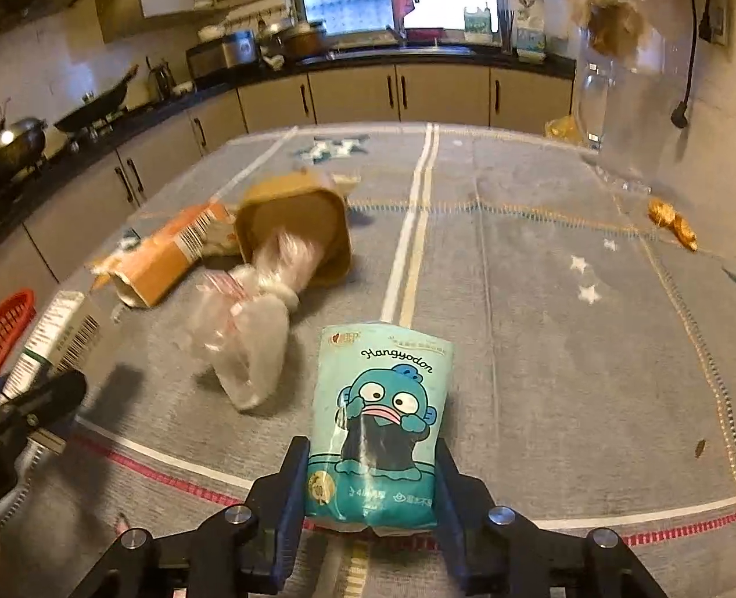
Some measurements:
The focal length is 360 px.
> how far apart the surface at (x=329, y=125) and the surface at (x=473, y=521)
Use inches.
About 22 in.
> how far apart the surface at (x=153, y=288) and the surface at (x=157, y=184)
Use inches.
About 43 in.
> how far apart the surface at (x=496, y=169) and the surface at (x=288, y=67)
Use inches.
About 54 in.
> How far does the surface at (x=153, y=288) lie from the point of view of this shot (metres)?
About 0.22 m.
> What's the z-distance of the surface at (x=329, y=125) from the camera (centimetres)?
About 51 cm.
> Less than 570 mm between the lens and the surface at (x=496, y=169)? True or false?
True.
